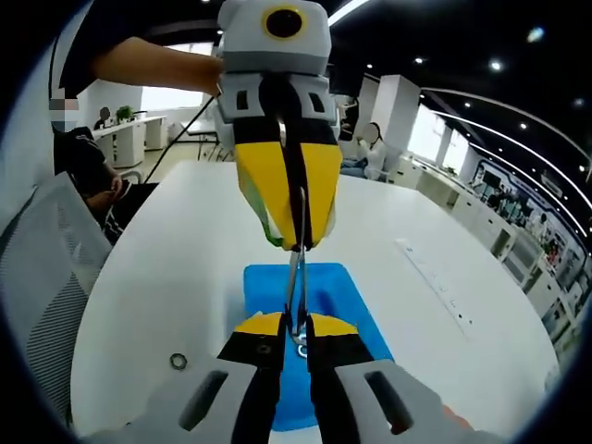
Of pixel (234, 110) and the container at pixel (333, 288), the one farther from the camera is the container at pixel (333, 288).
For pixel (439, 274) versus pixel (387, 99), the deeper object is pixel (387, 99).
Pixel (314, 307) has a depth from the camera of 233mm.
